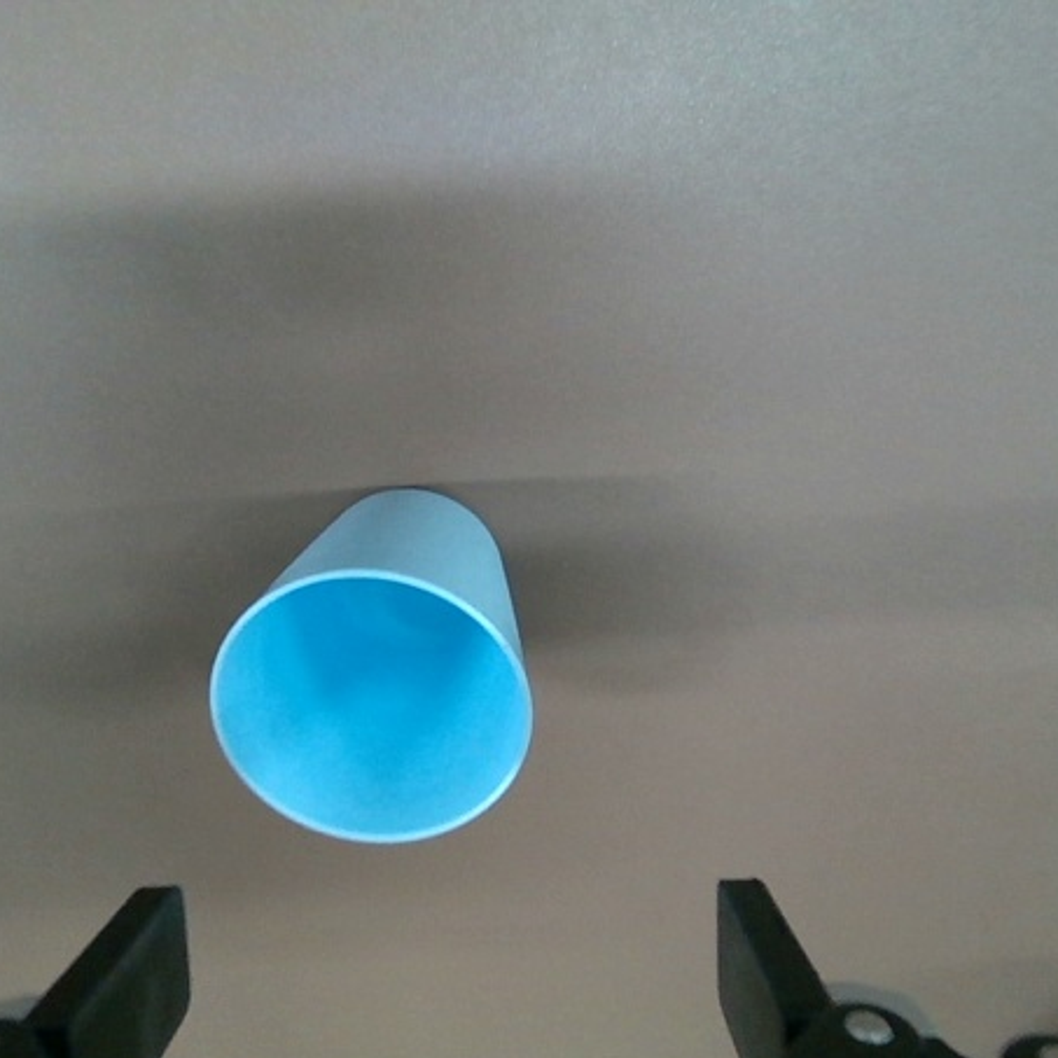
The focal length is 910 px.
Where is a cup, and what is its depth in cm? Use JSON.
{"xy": [372, 687], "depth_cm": 27.9}
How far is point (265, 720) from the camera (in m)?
0.238
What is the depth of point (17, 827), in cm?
34.3
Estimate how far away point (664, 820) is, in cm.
33.1
